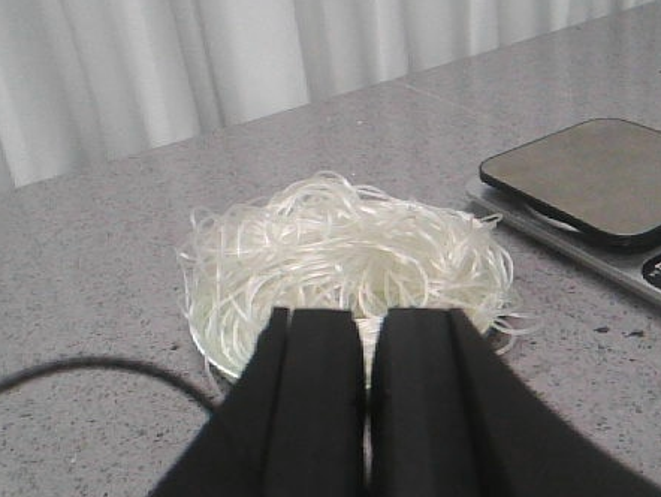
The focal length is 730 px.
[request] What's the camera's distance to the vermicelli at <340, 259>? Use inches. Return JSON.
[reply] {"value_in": 14.6}
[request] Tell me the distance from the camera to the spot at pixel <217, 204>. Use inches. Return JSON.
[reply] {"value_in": 24.2}
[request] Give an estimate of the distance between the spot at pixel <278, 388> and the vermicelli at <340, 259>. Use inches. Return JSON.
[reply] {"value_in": 10.9}
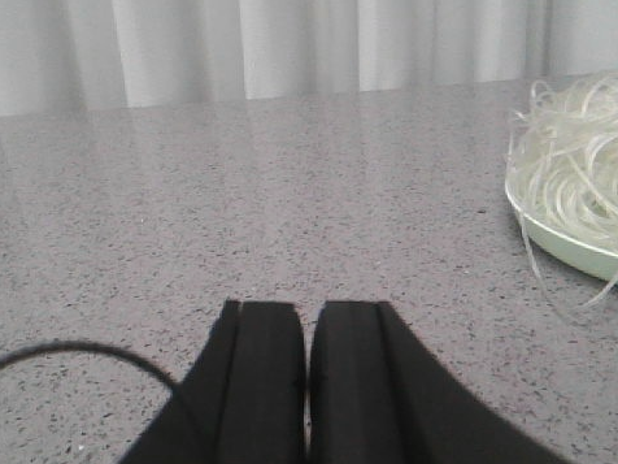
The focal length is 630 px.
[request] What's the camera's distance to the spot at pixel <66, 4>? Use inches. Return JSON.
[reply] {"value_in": 27.5}
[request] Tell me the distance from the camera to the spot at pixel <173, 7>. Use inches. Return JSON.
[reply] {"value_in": 27.3}
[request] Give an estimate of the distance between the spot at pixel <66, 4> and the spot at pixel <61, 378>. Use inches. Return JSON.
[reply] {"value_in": 21.8}
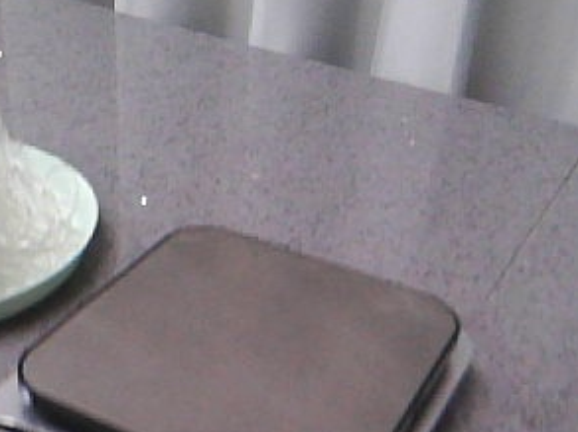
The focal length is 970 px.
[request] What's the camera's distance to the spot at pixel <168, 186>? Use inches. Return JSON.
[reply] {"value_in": 22.2}
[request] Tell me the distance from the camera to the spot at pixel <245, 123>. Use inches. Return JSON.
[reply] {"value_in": 25.7}
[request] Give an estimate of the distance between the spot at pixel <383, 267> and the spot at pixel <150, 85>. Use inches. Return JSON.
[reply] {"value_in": 10.3}
